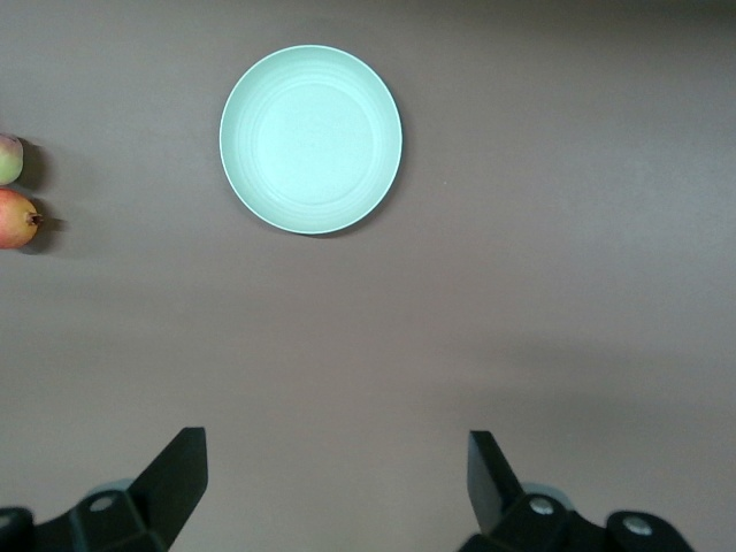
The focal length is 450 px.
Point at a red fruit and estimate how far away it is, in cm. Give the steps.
Location: (18, 217)
Endpoints: (21, 194), (21, 246)
Size in pixels = 246 - 194 = 52 px
Physical size: about 6.7 cm
Distance = focal length * physical size / size in pixels = 450 * 6.7 / 52 = 58.0 cm
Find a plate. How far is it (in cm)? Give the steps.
Location: (311, 125)
Endpoints: (311, 45), (311, 232)
Size in pixels = 232 - 45 = 187 px
Physical size: about 23.1 cm
Distance = focal length * physical size / size in pixels = 450 * 23.1 / 187 = 55.6 cm
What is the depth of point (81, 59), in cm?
57.6
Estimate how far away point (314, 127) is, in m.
0.568
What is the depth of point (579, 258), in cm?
57.7
